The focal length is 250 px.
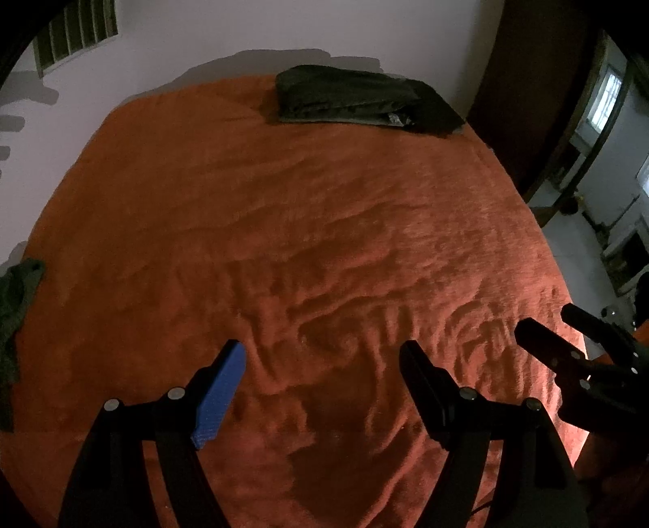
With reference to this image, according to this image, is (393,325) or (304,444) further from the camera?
(393,325)

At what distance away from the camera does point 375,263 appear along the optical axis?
0.38 metres

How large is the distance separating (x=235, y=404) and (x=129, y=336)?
0.20 m

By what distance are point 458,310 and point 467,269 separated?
8.6 cm

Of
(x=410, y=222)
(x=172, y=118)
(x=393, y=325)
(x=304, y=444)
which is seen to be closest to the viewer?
(x=304, y=444)

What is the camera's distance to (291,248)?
0.38 metres

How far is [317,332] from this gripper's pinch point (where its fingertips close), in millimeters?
199

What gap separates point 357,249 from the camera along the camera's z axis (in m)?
0.39

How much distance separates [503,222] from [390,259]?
0.33 meters

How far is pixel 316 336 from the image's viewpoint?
12.65 inches

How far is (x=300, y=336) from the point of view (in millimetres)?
320

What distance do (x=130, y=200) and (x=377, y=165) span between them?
0.56 metres

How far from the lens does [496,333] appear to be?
33.6cm

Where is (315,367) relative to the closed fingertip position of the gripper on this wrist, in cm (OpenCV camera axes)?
(-1.0, 8.5, 17.1)

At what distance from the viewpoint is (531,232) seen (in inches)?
17.79

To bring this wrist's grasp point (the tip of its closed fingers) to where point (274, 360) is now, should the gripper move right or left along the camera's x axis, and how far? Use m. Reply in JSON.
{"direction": "left", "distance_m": 0.062}

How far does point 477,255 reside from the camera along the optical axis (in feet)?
1.33

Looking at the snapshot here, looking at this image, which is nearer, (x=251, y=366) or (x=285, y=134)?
(x=251, y=366)

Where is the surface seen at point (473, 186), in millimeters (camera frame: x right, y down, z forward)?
(368, -213, 505)

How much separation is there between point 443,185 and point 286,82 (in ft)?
1.72

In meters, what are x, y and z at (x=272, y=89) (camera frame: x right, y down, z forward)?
(-0.175, -0.634, 0.682)

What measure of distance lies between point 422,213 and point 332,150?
0.24 meters

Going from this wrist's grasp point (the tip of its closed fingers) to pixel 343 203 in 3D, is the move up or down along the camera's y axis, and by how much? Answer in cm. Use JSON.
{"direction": "up", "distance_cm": 16.0}

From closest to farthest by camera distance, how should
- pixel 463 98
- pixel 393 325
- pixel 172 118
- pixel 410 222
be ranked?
pixel 393 325 → pixel 410 222 → pixel 172 118 → pixel 463 98

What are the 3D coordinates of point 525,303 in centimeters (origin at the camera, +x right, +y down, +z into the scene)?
(39.3, 5.8, 36.3)

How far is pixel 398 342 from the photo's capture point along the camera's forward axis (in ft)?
1.06

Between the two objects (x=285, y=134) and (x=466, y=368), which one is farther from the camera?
(x=285, y=134)
